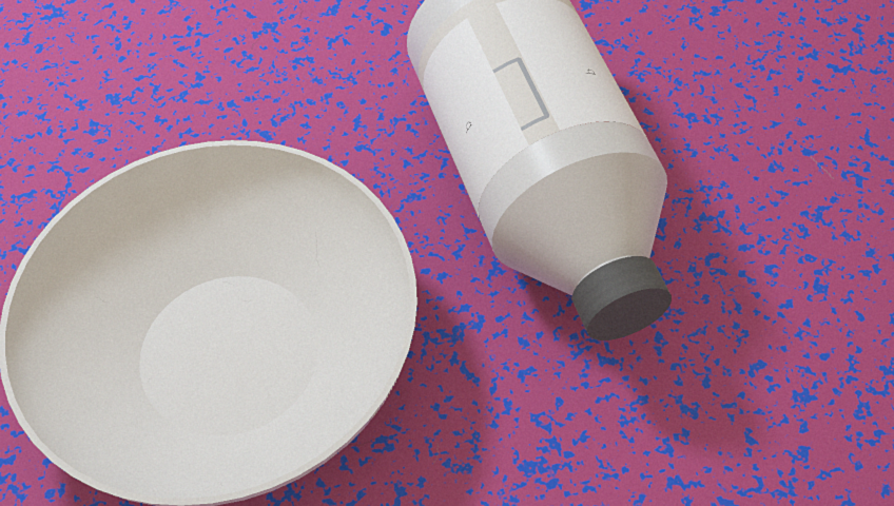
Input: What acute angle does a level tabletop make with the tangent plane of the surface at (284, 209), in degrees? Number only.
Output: 42
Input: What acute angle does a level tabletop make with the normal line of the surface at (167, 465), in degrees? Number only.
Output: 53
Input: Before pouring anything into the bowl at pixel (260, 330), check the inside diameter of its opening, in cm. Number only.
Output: 13
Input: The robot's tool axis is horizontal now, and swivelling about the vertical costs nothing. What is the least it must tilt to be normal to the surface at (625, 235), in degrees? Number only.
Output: 50
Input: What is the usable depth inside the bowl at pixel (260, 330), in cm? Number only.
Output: 3
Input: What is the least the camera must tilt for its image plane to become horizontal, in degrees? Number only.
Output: 33
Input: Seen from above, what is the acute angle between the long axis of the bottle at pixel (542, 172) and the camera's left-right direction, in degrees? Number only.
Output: 71
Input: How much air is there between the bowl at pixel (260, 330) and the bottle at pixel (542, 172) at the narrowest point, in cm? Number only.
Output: 3
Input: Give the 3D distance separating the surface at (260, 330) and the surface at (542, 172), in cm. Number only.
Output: 12
